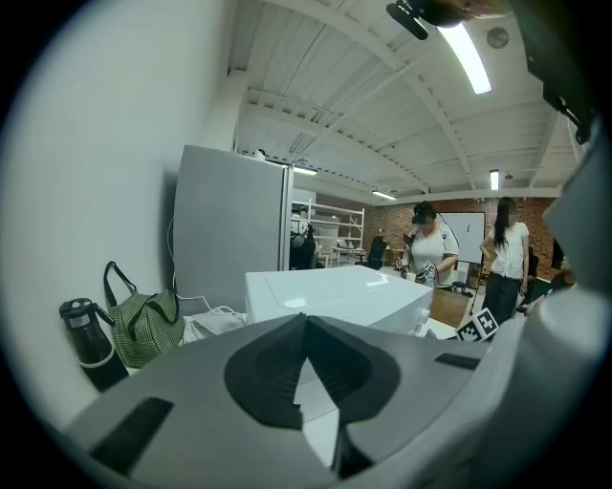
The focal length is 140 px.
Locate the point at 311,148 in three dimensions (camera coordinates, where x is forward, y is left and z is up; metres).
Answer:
(2.864, -0.149, 2.067)

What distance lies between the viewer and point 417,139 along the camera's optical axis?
6.607ft

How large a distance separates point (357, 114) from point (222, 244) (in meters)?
2.655

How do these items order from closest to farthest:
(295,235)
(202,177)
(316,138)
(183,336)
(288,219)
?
(183,336) < (202,177) < (288,219) < (295,235) < (316,138)

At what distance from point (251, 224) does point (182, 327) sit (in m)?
0.556

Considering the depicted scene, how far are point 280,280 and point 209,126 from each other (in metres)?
1.607

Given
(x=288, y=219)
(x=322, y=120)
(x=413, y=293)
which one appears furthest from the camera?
(x=322, y=120)

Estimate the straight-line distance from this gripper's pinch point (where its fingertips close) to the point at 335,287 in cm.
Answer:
26.7

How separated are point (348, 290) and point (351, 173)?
4.711 meters

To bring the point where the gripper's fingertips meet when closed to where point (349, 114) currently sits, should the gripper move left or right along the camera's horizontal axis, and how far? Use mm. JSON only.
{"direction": "right", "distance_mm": 668}

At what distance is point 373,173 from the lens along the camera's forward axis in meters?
3.941

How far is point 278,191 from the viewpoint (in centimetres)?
79.0

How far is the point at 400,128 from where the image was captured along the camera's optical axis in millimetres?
1863

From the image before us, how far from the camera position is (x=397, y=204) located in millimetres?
4929

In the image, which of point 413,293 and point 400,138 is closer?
point 413,293

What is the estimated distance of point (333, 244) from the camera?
4524mm

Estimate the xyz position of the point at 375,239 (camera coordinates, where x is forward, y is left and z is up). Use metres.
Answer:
(3.652, -1.907, 0.063)

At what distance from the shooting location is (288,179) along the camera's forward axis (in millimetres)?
800

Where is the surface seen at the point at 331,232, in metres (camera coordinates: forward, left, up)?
(5.266, -0.991, 0.336)

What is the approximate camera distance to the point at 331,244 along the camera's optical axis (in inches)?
178.20

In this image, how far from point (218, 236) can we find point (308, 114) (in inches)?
98.46

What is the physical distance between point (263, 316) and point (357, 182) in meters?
5.470

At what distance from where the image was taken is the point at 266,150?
10.441 feet

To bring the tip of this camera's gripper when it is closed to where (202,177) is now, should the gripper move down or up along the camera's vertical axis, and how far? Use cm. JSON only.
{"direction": "up", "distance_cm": 35.4}

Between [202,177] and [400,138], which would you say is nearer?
[202,177]

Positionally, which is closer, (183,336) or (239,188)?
(183,336)

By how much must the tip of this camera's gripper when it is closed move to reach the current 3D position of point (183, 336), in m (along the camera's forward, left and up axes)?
(0.271, 0.459, -0.302)
